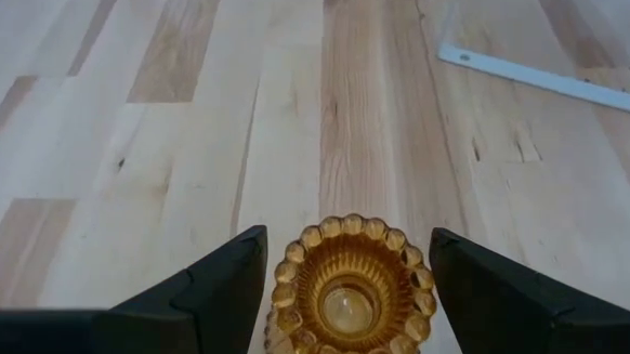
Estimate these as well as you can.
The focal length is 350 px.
1. The point at <181, 40> from the point at <63, 75>, distance (metres)? Answer in JSON.
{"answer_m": 0.088}
2. Can you tell how far the point at <181, 40> is from the camera (metres)? Answer in JSON.
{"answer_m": 0.272}
3. Along the viewing direction, how far away is the point at <509, 312> (metres)? Answer in JSON.
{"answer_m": 0.067}
4. what's the real distance the point at <142, 123> to the point at <79, 24>
(in metres) Answer in JSON.
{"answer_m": 0.131}
5. If I'm looking through this camera, how far away is the point at <79, 24> (metres)? Answer in JSON.
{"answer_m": 0.285}
6. What depth does the camera see the point at <142, 123> at (metres)? Answer in JSON.
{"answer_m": 0.230}
7. If I drew a straight line from the point at <156, 91> to the point at <90, 135>, how long would it be (metres)? Answer in JSON.
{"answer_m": 0.051}
